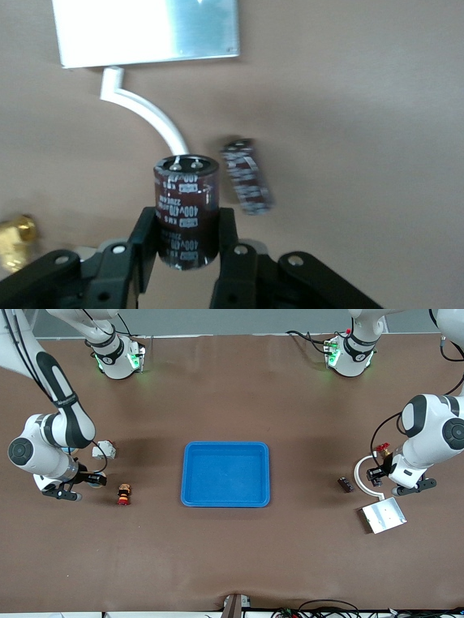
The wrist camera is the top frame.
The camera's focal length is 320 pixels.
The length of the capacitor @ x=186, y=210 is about 5.2 cm.
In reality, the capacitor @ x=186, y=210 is 2.8 cm wide.
